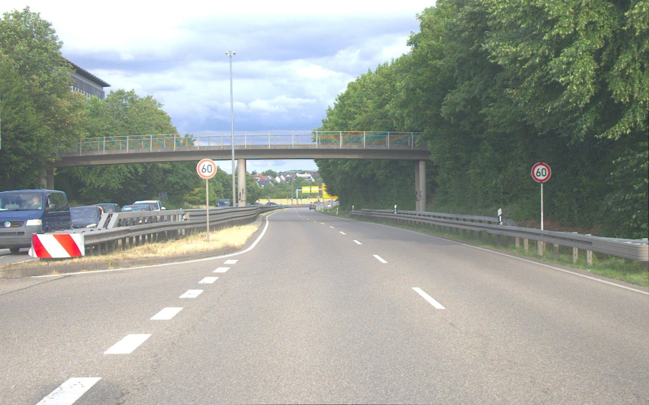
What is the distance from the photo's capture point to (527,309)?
15774mm

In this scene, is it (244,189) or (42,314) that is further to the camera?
(244,189)

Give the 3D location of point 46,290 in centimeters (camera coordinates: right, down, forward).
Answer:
(-439, 145, 1841)

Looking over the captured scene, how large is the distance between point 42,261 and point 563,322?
13.8m

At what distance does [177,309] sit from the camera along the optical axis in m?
15.3

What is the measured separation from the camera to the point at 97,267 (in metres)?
23.3

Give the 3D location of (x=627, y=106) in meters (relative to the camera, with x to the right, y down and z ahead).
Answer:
(7.48, -2.24, 28.45)

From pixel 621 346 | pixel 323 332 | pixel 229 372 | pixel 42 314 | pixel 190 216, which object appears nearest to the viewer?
pixel 229 372

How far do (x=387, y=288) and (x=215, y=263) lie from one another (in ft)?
24.4

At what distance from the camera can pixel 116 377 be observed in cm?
965

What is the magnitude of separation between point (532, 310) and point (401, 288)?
4047mm

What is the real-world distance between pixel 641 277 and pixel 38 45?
6337 cm

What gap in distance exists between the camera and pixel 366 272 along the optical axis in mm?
23375

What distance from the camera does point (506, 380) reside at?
965 cm

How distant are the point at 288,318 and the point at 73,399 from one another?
19.6 ft

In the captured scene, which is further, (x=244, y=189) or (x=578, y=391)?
(x=244, y=189)

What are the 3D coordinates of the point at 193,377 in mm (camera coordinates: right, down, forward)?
(-1080, 1489, 9691)

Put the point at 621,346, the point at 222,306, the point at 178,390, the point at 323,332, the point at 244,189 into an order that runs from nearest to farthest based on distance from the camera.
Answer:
the point at 178,390 < the point at 621,346 < the point at 323,332 < the point at 222,306 < the point at 244,189

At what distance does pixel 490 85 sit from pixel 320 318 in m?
34.2

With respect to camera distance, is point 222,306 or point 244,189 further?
point 244,189

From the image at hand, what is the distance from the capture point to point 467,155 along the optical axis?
255ft

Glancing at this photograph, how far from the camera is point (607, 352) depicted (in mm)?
11470

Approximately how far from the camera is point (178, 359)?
10698 millimetres
